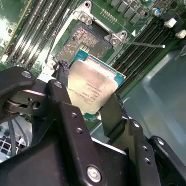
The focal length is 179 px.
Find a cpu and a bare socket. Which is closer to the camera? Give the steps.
Cpu: pixel (90, 85), depth ≈ 15.1 cm
Bare socket: pixel (81, 40), depth ≈ 22.1 cm
Depths: 15.1 < 22.1
Closer to the camera: cpu
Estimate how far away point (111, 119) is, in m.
0.14
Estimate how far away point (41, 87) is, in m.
0.11
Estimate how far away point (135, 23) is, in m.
0.21
